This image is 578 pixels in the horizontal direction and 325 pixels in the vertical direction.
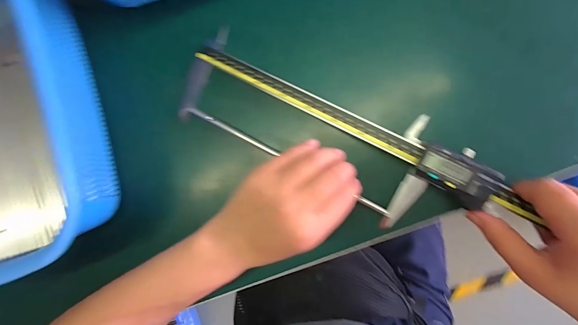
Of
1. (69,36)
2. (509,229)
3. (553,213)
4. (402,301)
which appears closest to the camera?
(553,213)

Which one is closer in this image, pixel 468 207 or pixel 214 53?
pixel 468 207

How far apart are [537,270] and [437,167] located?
95mm

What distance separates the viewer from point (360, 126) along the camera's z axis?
241 millimetres

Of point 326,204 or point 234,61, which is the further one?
point 234,61

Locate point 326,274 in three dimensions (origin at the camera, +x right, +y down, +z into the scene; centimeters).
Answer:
(4.6, 13.7, 35.0)

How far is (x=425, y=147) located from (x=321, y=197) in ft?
0.320

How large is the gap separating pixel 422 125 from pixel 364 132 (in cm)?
4.7

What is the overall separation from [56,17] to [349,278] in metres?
0.392

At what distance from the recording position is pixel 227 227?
220 millimetres

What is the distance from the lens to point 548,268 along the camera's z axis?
190 mm

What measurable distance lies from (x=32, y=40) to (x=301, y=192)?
231 mm

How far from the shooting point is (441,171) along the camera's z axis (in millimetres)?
221

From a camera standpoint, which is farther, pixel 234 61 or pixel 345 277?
pixel 345 277

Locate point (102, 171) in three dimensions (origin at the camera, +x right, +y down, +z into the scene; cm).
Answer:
(-16.8, 0.8, 26.2)

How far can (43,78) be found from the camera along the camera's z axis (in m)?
0.218

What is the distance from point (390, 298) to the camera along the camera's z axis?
13.28 inches

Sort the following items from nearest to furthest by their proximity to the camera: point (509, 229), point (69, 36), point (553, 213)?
point (553, 213) < point (509, 229) < point (69, 36)

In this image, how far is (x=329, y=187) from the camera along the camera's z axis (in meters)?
0.206

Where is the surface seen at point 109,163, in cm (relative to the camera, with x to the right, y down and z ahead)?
(-16.9, 0.1, 27.4)

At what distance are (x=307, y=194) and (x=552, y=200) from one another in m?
0.164

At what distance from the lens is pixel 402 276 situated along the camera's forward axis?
39.3 centimetres

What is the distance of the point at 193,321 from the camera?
0.959 m
